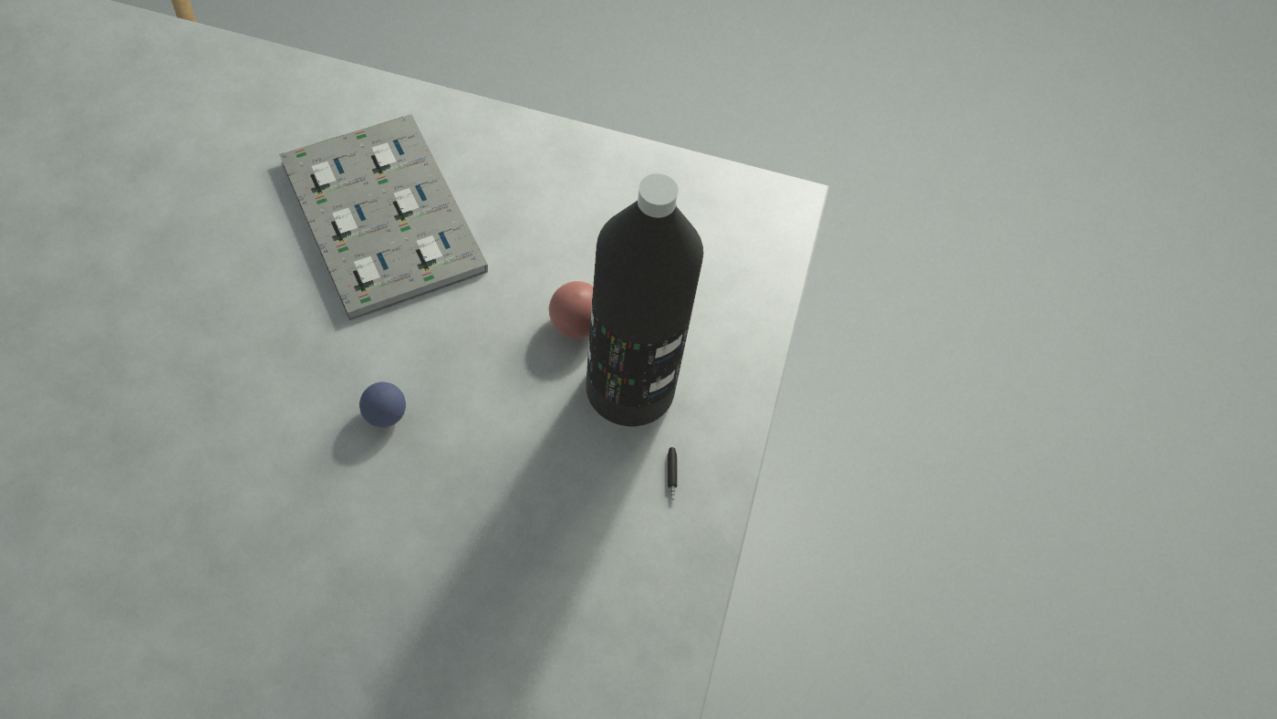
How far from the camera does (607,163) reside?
1.323m

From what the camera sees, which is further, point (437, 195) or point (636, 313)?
point (437, 195)

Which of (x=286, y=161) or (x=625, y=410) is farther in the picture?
(x=286, y=161)

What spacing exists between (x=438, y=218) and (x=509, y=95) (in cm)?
112.3

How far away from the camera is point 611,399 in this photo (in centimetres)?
112.5

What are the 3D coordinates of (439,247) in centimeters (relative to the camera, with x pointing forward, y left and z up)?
(123.2, 20.4, 11.4)

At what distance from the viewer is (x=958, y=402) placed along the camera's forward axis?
6.704ft

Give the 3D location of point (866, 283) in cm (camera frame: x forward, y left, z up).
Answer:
(215.4, -40.7, 13.6)

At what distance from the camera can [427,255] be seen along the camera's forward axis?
4.025ft

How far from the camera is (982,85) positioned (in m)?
2.420

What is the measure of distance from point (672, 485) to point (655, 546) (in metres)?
0.060

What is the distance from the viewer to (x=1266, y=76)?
8.179 ft

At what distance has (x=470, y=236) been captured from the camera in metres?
1.242

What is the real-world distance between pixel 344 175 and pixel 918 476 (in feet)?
3.627

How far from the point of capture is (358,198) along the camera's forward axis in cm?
125.6

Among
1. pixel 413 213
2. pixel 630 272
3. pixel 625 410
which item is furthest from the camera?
pixel 413 213

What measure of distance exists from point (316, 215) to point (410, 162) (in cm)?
11.6
